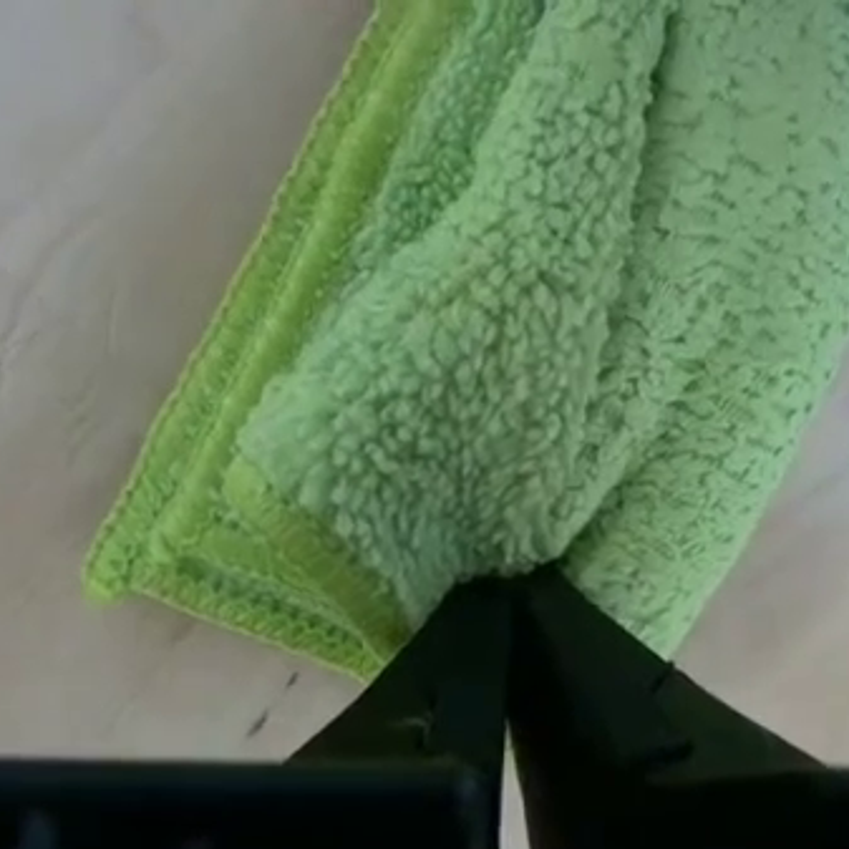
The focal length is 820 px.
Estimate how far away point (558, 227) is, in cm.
9.2
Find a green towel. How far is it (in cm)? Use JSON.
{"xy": [515, 361], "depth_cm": 9.3}
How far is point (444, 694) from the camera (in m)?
0.069
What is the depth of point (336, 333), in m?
0.092
